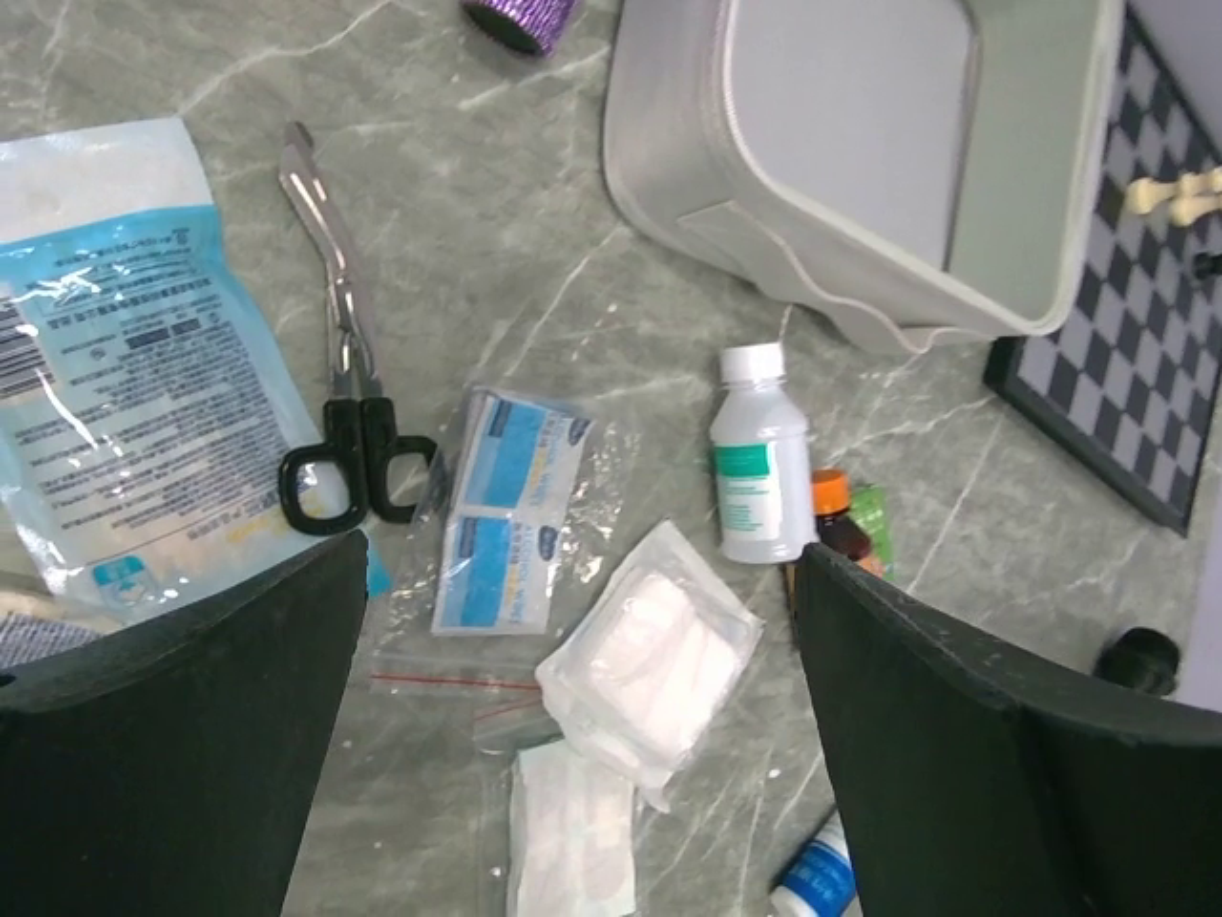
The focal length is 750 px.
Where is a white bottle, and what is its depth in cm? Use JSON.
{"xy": [760, 459], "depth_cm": 33.6}
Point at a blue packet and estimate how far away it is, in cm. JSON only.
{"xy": [155, 411], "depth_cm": 23.1}
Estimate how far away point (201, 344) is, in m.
0.241
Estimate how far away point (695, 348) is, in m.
0.361
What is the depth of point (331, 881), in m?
0.280
